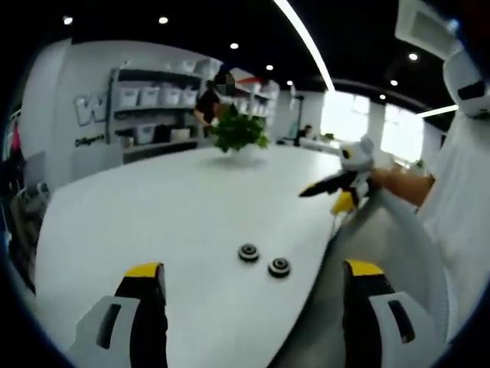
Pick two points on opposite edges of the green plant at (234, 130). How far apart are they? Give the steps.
Real size ≈ 31.3 cm
Endpoints: (211, 133), (264, 127)
Size in the image = √((264 - 211)² + (133 - 127)²) = 53 px
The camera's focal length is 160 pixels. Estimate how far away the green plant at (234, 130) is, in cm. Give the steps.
Depth = focal length · real size / size in the image = 160 · 31.3 / 53 = 94.5 cm
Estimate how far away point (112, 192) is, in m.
0.504
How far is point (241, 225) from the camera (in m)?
0.423
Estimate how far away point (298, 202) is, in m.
0.561
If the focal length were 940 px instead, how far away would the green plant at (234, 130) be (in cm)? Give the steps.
Depth = focal length · real size / size in the image = 940 · 31.3 / 53 = 555.1 cm
